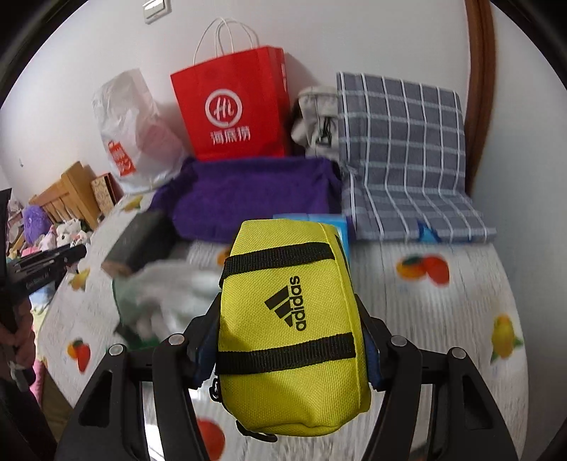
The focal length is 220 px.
**Question:** Which is farther from the spot the photo was taken from, the point at <453, 288> or the yellow pouch seen at <290, 326>?
**Answer:** the point at <453, 288>

**Question:** Of the point at <342, 177> and the point at <233, 132>, which one is farther from the camera?
**Answer:** the point at <233, 132>

**Question:** From this vantage point, how far off is the point at <287, 60>?
**Answer:** 377 millimetres

